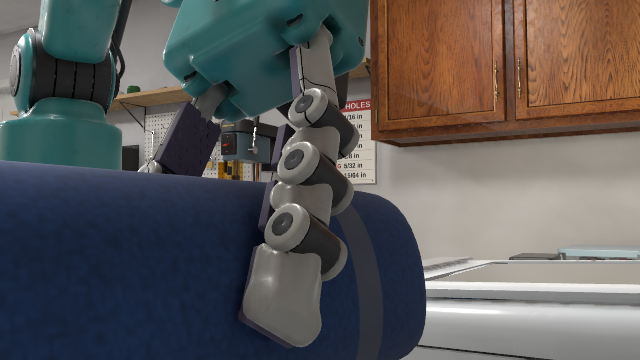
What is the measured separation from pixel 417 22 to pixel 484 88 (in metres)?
0.396

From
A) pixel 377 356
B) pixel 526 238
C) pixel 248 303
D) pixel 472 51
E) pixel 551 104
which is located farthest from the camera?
pixel 526 238

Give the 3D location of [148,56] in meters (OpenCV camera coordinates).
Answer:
(-1.036, -0.746, 3.575)

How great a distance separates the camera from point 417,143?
265.5cm

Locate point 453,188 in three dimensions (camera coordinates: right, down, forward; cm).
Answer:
(58.2, 3.7, 258.1)

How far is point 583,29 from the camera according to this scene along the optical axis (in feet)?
6.747

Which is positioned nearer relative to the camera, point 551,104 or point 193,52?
point 193,52

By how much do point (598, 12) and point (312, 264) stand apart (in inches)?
85.83

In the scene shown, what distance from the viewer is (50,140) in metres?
0.698

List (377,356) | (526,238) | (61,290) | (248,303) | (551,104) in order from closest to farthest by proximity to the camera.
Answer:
1. (61,290)
2. (248,303)
3. (377,356)
4. (551,104)
5. (526,238)

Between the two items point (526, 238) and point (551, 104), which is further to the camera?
point (526, 238)

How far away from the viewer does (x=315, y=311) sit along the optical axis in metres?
0.172

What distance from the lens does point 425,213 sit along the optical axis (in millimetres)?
2638

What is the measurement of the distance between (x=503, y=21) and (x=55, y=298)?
2.279 m

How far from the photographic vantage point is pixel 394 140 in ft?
8.533

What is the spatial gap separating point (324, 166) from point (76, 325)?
8.8cm

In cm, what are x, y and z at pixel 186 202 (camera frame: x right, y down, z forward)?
(-3.8, 0.6, 17.0)

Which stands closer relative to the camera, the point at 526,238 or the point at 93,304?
the point at 93,304

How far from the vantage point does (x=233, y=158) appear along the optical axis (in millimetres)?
2696

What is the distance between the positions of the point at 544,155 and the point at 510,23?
56.0cm

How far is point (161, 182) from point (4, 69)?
4.787 meters

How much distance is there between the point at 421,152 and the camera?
2.664 m

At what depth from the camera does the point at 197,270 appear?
0.159 meters
